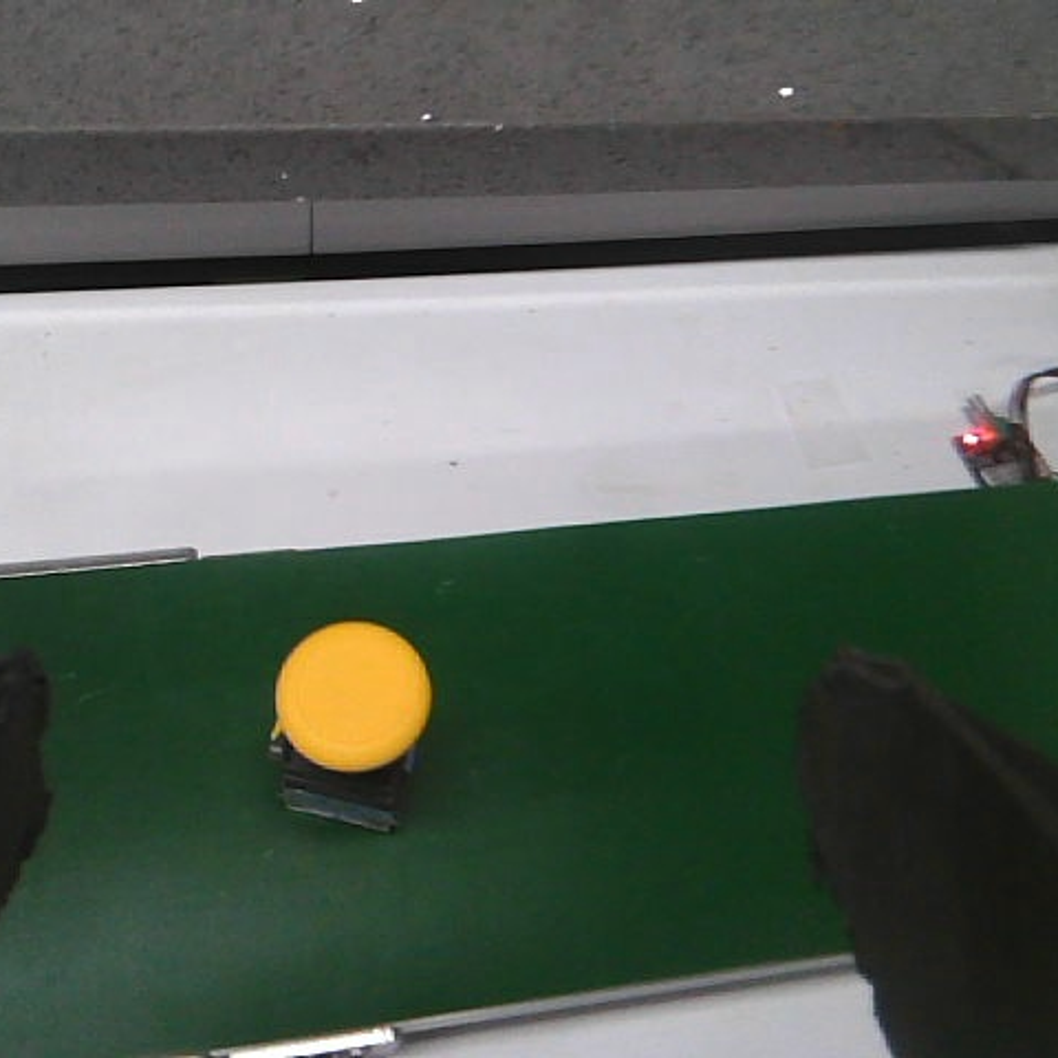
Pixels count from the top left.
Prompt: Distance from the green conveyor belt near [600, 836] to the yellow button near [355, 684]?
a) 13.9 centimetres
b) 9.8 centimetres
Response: b) 9.8 centimetres

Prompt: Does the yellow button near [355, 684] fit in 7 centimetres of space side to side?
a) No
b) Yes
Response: b) Yes

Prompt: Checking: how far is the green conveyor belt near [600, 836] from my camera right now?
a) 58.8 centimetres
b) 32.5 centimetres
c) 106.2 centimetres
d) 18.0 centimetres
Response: b) 32.5 centimetres

